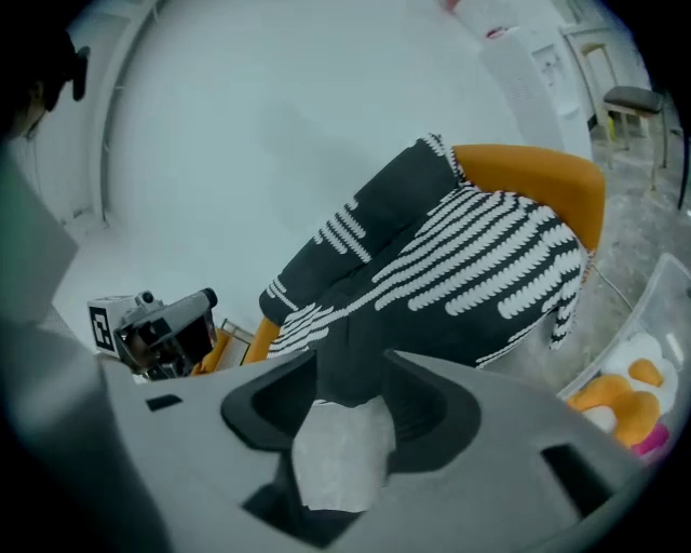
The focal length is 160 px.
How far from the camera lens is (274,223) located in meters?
0.875

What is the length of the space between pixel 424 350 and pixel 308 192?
2.709ft

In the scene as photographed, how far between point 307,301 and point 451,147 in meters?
1.173

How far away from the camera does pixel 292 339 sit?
934mm

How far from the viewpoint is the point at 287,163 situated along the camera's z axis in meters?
0.685

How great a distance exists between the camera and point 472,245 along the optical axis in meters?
0.410

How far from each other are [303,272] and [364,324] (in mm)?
547

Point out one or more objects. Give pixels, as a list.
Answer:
- bin (660, 307)

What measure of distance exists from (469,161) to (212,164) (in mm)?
1240

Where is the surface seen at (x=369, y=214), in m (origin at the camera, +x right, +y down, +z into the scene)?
(0.106, -0.263, 0.740)

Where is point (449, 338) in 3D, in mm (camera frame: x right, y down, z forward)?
(252, 168, 346)

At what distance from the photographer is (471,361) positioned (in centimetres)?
30.8

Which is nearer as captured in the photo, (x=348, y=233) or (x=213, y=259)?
(x=348, y=233)

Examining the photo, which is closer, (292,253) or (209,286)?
(292,253)

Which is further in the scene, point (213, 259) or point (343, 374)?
point (213, 259)

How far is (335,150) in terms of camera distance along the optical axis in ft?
2.133

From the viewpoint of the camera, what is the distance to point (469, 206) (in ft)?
1.607

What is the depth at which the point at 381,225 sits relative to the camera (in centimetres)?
74.8
